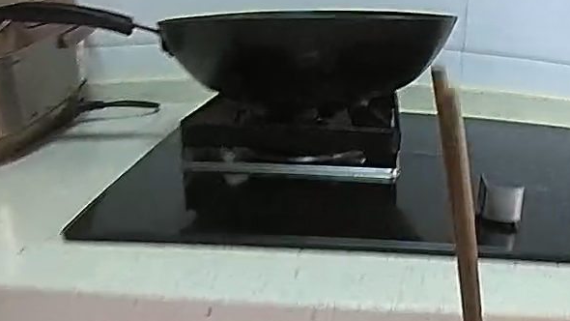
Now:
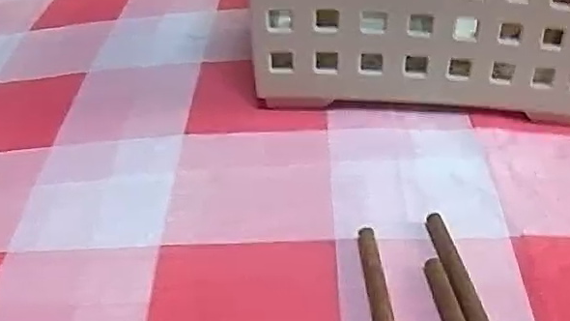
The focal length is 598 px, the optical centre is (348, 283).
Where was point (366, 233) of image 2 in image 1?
out of view
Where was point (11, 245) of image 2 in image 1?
out of view
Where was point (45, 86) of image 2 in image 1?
out of view
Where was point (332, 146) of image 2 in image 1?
out of view
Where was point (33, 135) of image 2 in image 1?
out of view
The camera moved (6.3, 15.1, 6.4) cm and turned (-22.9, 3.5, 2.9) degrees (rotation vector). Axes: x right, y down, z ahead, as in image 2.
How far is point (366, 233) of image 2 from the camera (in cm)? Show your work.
Match in image 1: out of view, so can't triangulate
Depth by eye ≈ 18.4 cm
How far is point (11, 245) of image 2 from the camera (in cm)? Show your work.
Match in image 1: out of view, so can't triangulate
Depth by eye ≈ 18.1 cm
